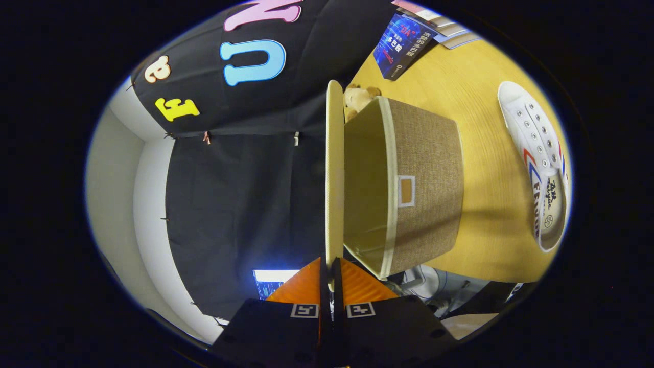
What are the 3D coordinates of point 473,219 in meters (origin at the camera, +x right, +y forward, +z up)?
(0.237, 0.202, -0.054)

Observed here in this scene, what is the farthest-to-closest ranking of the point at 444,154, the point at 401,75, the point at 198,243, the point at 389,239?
the point at 198,243 > the point at 401,75 > the point at 444,154 > the point at 389,239

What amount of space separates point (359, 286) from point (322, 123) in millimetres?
1188

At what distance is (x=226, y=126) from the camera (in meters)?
1.026

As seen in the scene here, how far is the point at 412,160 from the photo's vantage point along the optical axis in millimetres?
174

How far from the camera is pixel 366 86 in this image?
0.534 m

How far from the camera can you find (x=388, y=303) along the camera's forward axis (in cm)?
6.3

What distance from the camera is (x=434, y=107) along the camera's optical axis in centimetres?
26.7

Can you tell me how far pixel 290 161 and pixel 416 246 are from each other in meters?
1.115

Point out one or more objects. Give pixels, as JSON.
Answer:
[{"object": "shoe", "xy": [539, 163]}]

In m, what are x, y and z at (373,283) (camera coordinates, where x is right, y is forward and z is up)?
(0.027, 0.092, -0.070)

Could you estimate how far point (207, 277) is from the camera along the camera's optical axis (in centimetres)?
95.5

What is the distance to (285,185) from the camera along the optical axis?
115.3cm

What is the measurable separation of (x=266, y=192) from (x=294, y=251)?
51.8 cm

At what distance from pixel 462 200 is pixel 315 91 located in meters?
0.923

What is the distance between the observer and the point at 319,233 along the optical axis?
1141mm

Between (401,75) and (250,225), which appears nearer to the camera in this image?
(401,75)

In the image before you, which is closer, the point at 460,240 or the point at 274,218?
the point at 460,240
